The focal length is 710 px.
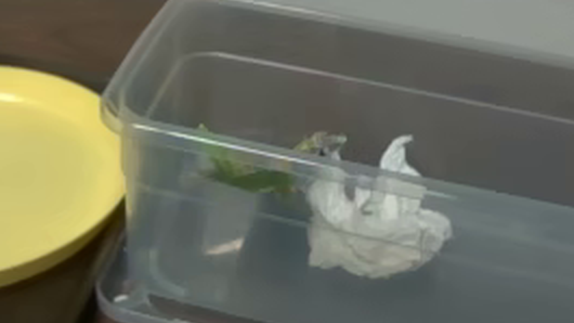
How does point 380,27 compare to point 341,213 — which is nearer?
point 341,213

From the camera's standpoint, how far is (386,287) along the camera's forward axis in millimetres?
294

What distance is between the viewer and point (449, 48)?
0.365m

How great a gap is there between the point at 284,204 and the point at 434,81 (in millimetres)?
138

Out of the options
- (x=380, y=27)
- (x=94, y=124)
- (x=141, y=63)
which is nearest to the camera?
(x=141, y=63)

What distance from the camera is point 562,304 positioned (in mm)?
286

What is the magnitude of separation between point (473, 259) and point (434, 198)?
3.4 centimetres

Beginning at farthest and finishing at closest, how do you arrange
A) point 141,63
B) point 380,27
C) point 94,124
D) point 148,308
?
point 94,124 → point 380,27 → point 148,308 → point 141,63

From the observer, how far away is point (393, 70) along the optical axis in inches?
14.61

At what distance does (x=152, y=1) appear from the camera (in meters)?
0.598

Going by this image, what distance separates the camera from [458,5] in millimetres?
586

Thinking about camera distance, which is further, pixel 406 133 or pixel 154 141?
pixel 406 133

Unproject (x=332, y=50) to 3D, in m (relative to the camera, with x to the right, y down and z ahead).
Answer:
(0.024, -0.058, 0.368)

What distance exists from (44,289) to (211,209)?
0.095 m

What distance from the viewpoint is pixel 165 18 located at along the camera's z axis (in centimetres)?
32.5

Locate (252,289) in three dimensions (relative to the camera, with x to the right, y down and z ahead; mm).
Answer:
(-15, 55, 308)

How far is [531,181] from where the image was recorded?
15.38 inches

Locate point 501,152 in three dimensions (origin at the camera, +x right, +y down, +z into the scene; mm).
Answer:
(115, -5, 385)

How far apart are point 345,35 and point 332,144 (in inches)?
2.32

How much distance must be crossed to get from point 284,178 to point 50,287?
0.128m

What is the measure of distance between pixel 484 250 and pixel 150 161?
13.2 centimetres

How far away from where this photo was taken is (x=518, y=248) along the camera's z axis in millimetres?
271

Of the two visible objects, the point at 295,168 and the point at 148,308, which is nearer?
the point at 295,168
